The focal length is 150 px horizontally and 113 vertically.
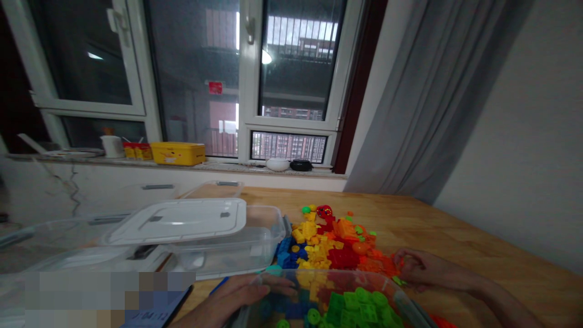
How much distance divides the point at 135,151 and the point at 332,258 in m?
1.173

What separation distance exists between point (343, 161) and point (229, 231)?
0.734 meters

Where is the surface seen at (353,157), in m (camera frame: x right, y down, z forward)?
(0.335, -0.058, 0.848)

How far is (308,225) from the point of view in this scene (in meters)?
0.482

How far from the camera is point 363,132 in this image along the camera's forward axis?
2.610 ft

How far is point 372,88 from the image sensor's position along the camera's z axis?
743 millimetres

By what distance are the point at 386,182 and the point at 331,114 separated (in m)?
0.643

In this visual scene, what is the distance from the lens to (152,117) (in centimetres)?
86.5

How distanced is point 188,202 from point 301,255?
1.191ft

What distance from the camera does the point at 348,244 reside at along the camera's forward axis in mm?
425

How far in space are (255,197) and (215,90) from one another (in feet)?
2.803

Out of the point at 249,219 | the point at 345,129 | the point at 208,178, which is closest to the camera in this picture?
the point at 249,219

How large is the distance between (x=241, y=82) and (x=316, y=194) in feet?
3.147

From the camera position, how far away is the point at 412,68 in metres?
0.656

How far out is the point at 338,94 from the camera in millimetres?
860

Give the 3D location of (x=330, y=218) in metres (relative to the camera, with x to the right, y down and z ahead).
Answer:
(0.138, 0.289, 0.588)

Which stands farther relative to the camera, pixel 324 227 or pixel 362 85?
pixel 362 85

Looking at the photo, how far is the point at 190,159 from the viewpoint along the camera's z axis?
813mm

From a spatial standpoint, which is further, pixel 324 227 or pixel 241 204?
pixel 324 227

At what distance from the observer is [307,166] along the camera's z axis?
877mm

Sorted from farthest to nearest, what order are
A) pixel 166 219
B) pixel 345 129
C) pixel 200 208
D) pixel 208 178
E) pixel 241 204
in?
pixel 345 129 > pixel 208 178 > pixel 241 204 > pixel 200 208 > pixel 166 219

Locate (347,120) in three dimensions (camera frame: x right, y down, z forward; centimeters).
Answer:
(28.8, -32.9, 80.7)
